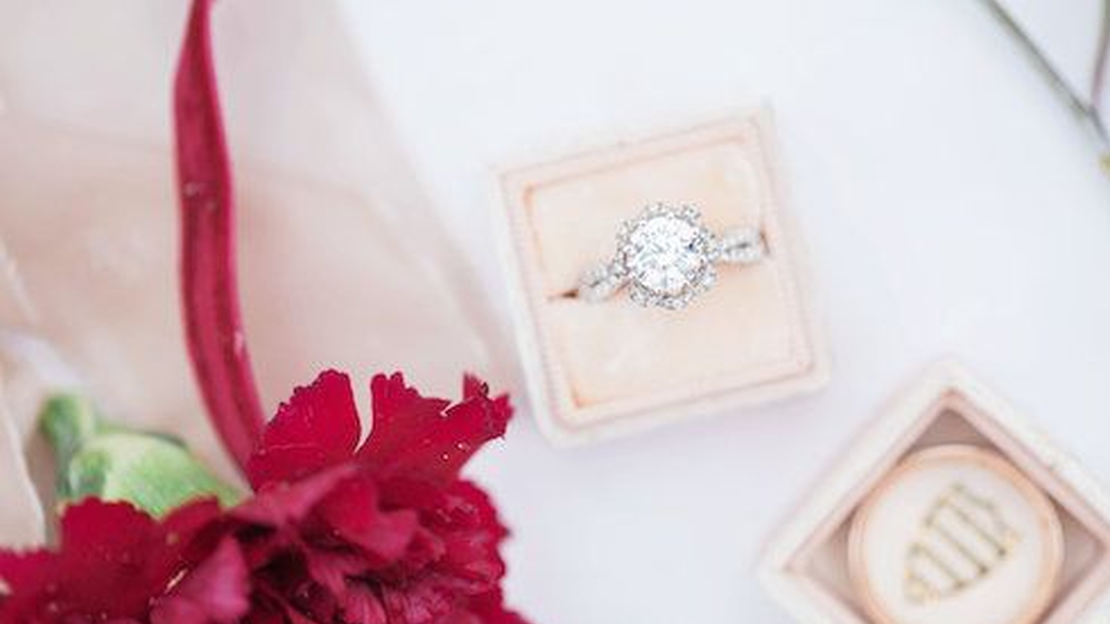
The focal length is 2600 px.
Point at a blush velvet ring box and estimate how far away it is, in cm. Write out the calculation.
Position in the image: (656, 340)
Opposite edges: (532, 399), (776, 170)
Apparent size = sqrt((776 - 532)^2 + (399 - 170)^2) = 335 px
Actual size: about 4.2 cm
Depth = focal length * actual size / apparent size = 2600 * 4.2 / 335 = 32.6 cm
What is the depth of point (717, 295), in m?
0.32
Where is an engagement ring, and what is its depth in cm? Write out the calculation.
Position in the image: (668, 258)
Opposite edges: (579, 281), (760, 234)
Apparent size = sqrt((760 - 579)^2 + (281 - 234)^2) = 187 px
Actual size: about 2.3 cm
Depth = focal length * actual size / apparent size = 2600 * 2.3 / 187 = 32.0 cm
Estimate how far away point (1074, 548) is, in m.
0.33
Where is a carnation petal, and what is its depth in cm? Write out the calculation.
Position in the image: (430, 428)
Opposite edges: (362, 444), (507, 419)
Apparent size = sqrt((507 - 362)^2 + (444 - 419)^2) = 147 px
Actual size: about 1.5 cm
Depth = focal length * actual size / apparent size = 2600 * 1.5 / 147 = 26.5 cm
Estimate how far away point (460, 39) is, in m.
0.34
